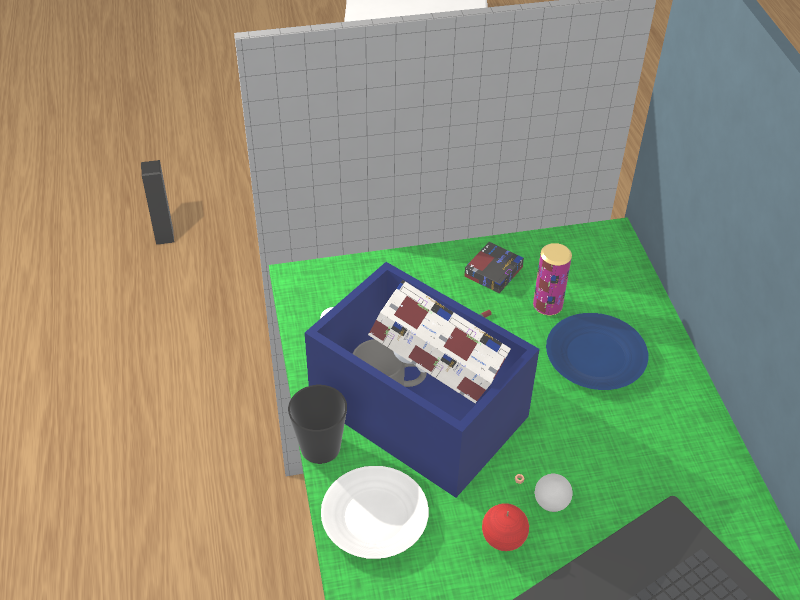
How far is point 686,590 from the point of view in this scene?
153.0 centimetres

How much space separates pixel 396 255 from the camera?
200.9 cm

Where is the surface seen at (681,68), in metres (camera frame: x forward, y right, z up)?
(1.760, 0.462, 0.380)

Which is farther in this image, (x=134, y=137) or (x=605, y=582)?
(x=134, y=137)

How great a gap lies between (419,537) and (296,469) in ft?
3.701

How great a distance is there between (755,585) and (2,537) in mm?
1779

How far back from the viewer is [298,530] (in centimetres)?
257.2

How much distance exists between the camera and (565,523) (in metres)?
1.617

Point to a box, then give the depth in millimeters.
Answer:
(439, 341), 1586 millimeters

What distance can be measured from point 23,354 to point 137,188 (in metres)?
0.723

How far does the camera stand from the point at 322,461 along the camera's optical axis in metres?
1.680

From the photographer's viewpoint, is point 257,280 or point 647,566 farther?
point 257,280

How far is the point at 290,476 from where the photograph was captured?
2677mm

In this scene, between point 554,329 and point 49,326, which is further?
point 49,326

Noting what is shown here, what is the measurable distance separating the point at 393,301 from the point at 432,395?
0.247 metres

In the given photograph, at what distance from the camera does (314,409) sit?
66.57 inches

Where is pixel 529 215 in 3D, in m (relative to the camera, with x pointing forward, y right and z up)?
(2.187, 0.264, 0.172)

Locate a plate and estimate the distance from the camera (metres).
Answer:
[374, 512], 1.621 metres

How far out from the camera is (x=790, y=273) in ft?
4.939
